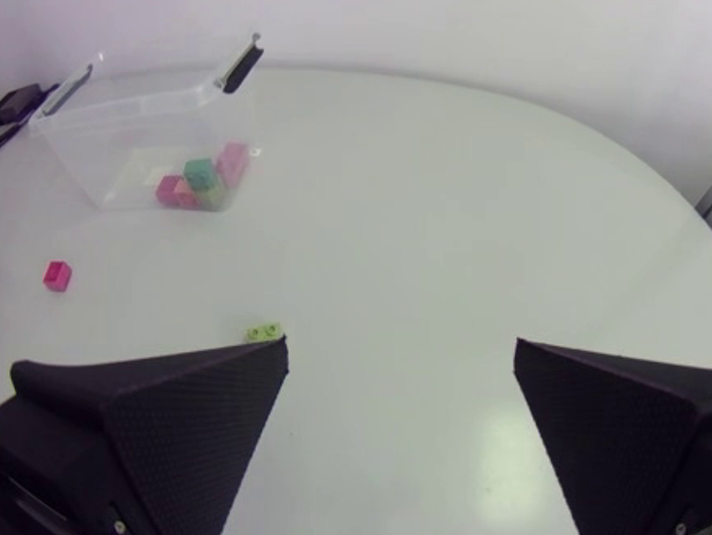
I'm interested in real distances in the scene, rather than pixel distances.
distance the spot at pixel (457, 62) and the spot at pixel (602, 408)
67.1 cm
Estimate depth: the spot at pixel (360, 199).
44.1 cm
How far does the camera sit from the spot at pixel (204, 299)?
36.8 cm
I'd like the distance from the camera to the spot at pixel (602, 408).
6.1 cm
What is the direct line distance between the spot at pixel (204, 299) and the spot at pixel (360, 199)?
21.4 cm
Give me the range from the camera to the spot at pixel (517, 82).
58.2 cm
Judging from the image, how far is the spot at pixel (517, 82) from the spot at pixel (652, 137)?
34.1 cm
